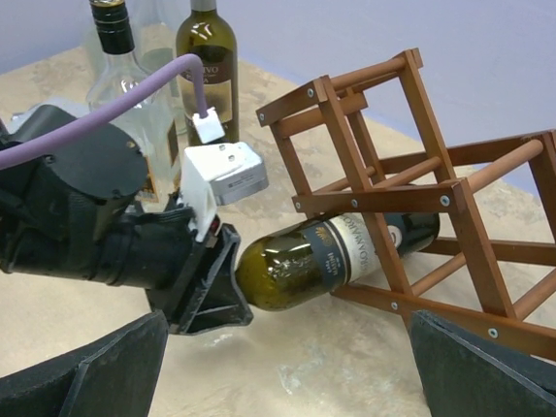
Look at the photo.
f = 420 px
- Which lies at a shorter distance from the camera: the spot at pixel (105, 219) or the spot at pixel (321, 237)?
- the spot at pixel (105, 219)
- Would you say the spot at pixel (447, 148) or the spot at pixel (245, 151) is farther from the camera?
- the spot at pixel (447, 148)
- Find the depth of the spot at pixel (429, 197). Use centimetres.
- 29.7 centimetres
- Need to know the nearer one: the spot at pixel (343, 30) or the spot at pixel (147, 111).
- the spot at pixel (147, 111)
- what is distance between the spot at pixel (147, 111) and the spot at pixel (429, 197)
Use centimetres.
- 28.1 centimetres
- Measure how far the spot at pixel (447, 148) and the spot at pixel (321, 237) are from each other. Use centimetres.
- 15.9 centimetres
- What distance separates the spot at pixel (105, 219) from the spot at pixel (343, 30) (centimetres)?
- 59.3 centimetres
